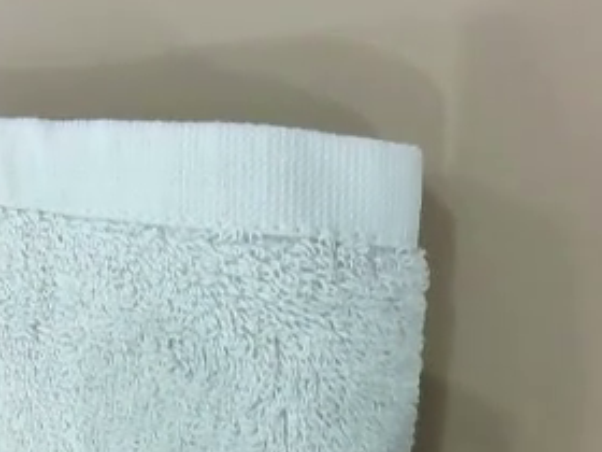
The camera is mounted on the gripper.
The distance between the lens and point column 207, row 364 is 0.140m.
The camera sees point column 216, row 39 at a depth of 0.163m.
In camera coordinates, point column 489, row 102 has a depth of 0.148m.
The 3D distance between point column 207, row 364 and point column 76, row 166 comes to 0.046m.
The actual distance between point column 216, row 39 and point column 508, row 369 is close to 0.091m.
The camera sees point column 428, row 82 at a depth of 0.152m.
As far as I can tell, point column 76, row 166 is 0.146m from the camera.
